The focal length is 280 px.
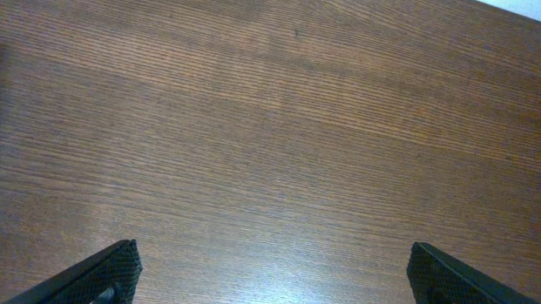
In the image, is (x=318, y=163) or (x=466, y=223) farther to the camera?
(x=466, y=223)

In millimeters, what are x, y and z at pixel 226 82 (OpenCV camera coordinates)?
(-37, -60, 243)

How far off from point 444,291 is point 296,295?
0.671 ft

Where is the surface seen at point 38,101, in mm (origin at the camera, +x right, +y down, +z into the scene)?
(-182, -40, 220)

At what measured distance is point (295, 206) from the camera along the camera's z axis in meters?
0.255

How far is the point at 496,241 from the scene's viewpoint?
11.49 inches

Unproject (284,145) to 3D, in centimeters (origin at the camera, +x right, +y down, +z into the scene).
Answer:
(1.2, -0.5, 25.3)

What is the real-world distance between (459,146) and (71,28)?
366mm

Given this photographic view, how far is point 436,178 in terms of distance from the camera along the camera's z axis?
0.279 m

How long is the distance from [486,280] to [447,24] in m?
0.293

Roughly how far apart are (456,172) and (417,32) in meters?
0.144

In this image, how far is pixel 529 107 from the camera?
29.6 cm

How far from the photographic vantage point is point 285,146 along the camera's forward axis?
25.3 cm

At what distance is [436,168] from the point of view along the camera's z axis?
0.915 ft

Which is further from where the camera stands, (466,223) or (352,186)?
(466,223)

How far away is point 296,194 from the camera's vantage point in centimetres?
25.5

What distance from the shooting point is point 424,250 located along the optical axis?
85 millimetres

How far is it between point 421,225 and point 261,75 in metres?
0.211

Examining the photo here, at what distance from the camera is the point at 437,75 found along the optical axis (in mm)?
278

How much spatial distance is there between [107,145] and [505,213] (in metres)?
0.391

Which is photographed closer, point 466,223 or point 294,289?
point 294,289
